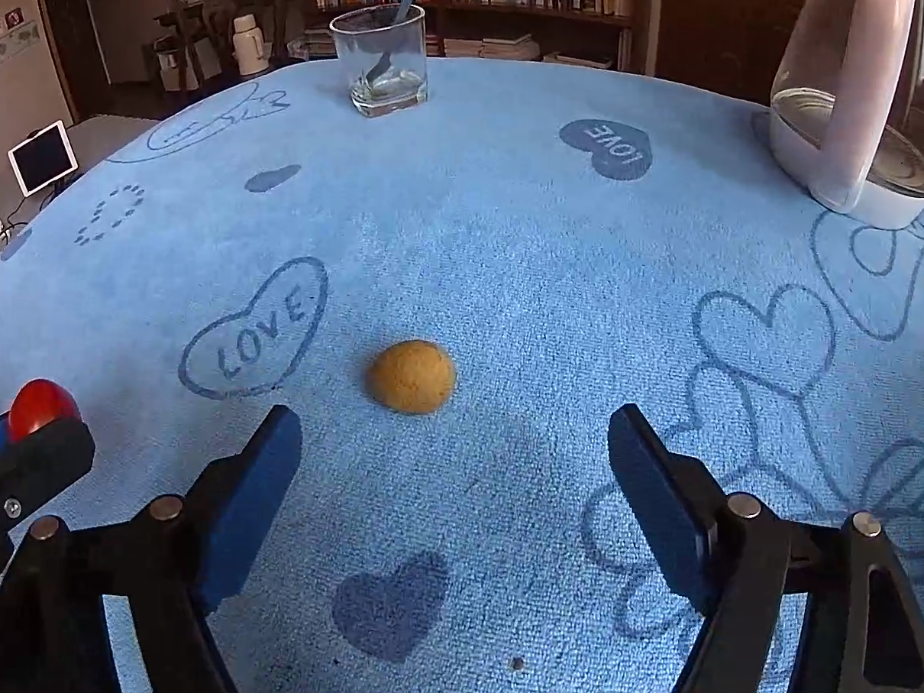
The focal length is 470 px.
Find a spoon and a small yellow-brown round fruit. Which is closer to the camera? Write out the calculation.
Spoon: at (389, 59), depth ≈ 31.8 cm
Small yellow-brown round fruit: at (411, 377), depth ≈ 14.9 cm
Depths: 14.9 < 31.8
Answer: small yellow-brown round fruit
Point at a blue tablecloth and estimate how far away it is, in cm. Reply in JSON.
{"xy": [533, 247], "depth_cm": 21.4}
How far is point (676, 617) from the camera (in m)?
0.099
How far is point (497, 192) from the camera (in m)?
0.248
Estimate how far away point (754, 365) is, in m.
0.156
